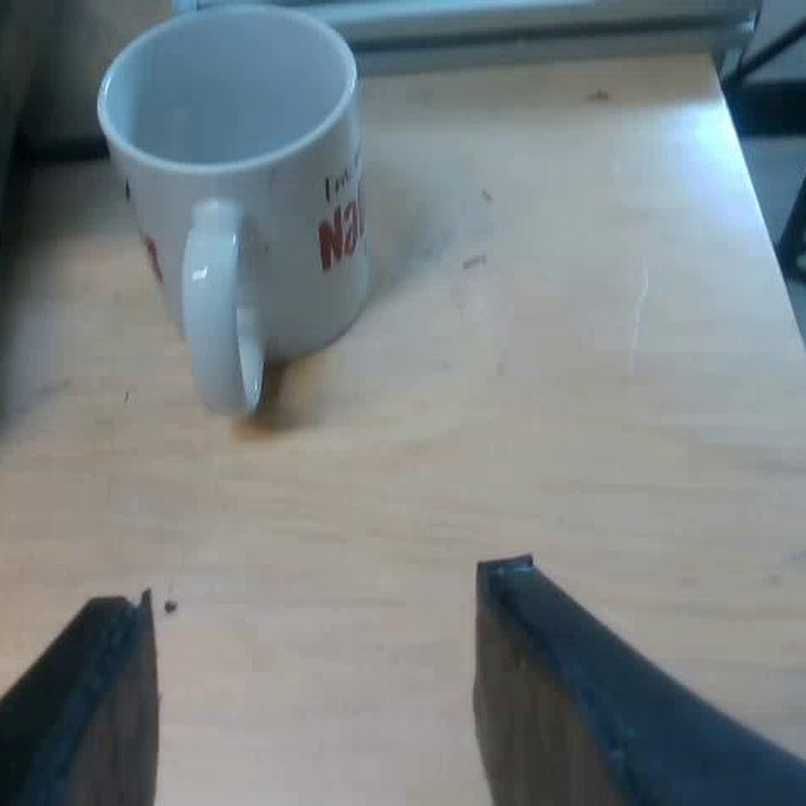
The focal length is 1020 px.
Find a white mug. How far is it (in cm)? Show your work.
Position in the image: (239, 185)
Edges: (142, 241), (361, 159)
Size in the image = sqrt((361 - 142)^2 + (241 - 159)^2) = 234 px
Real size: about 7.5 cm
Depth = focal length * real size / size in the image = 1020 * 7.5 / 234 = 32.7 cm
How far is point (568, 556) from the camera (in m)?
0.318
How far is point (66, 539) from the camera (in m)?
0.341
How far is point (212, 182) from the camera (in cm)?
29.7
